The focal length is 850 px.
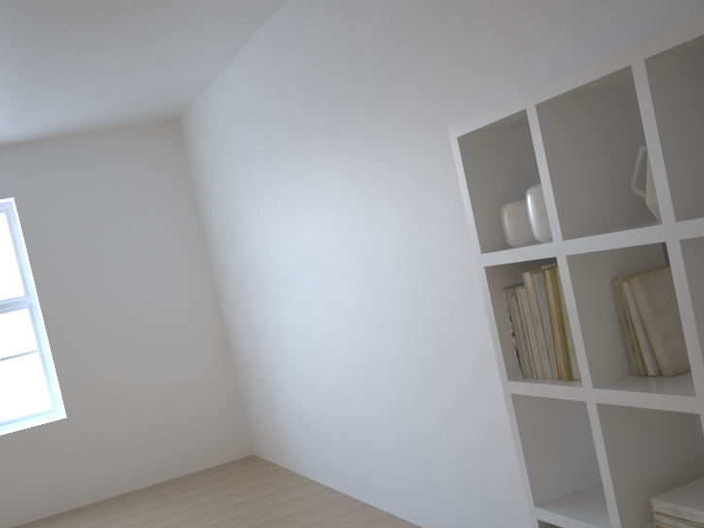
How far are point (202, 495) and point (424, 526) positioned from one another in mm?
2164

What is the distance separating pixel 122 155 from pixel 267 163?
6.37ft

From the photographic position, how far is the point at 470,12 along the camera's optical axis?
3.10 meters

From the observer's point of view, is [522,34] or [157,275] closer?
[522,34]

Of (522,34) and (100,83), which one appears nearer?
(522,34)

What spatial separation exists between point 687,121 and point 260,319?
429cm

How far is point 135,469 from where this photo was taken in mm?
6504

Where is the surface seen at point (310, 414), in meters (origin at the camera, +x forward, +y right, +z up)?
(5.46, -0.27, -0.98)

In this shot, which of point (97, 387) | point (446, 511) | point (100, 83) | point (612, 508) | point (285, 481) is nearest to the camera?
point (612, 508)

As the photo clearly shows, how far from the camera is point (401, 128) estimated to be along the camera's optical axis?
369 centimetres

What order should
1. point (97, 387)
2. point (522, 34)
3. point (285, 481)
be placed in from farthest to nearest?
1. point (97, 387)
2. point (285, 481)
3. point (522, 34)

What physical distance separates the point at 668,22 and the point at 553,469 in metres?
1.37

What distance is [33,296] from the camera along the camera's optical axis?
6.49 metres

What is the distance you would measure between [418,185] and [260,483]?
3057mm

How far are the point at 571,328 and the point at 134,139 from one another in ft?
16.6

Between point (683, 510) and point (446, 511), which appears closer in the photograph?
point (683, 510)

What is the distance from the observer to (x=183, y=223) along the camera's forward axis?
269 inches

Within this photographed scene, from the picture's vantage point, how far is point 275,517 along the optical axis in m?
4.99

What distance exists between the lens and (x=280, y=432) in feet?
20.1

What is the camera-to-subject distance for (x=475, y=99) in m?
3.17

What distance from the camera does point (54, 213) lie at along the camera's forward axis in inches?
253

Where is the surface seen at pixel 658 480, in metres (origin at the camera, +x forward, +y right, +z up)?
(2.40, 0.85, -0.60)

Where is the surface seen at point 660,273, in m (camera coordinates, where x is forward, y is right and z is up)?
(2.34, 0.82, -0.03)
